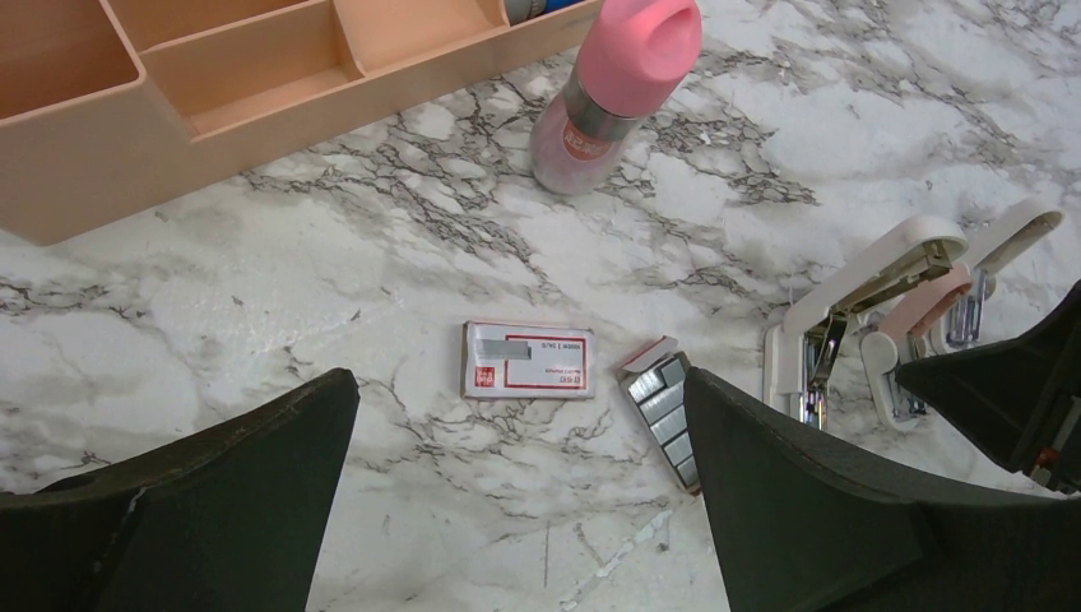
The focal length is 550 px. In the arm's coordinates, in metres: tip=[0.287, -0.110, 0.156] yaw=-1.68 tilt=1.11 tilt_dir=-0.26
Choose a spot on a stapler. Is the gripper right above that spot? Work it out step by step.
Stapler: pixel (906, 260)
Going straight down, the gripper lands at: (452, 406)
Offset right in the image ≈ 0.196 m
Offset up in the image ≈ 0.063 m
Image right, in the arm's axes = (cos(yaw), sin(yaw)) = (cos(-1.68), sin(-1.68)) = (-0.109, -0.994)
Image up, in the arm's axes = (-sin(yaw), cos(yaw)) = (0.994, -0.109)
Move = offset right · image right + offset up · image up = 0.196 · (-0.109, -0.994) + 0.063 · (0.994, -0.109) = (0.041, -0.202) m
New position = tip + move = (0.287, -0.110) + (0.041, -0.202) = (0.328, -0.312) m
Distance to move = √(0.041² + (-0.202)²) = 0.206 m
Lined up (within 0.02 m)? 0.206 ≥ 0.02, so no
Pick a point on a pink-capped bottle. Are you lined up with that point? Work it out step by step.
Pink-capped bottle: pixel (643, 38)
Going straight down, the gripper lands at: (452, 406)
Offset right in the image ≈ 0.047 m
Offset up in the image ≈ 0.123 m
Image right, in the arm's axes = (cos(yaw), sin(yaw)) = (cos(-1.68), sin(-1.68)) = (-0.109, -0.994)
Image up, in the arm's axes = (-sin(yaw), cos(yaw)) = (0.994, -0.109)
Move = offset right · image right + offset up · image up = 0.047 · (-0.109, -0.994) + 0.123 · (0.994, -0.109) = (0.117, -0.060) m
New position = tip + move = (0.287, -0.110) + (0.117, -0.060) = (0.404, -0.170) m
Distance to move = √(0.117² + (-0.060)²) = 0.131 m
Lined up (within 0.02 m)? 0.131 ≥ 0.02, so no
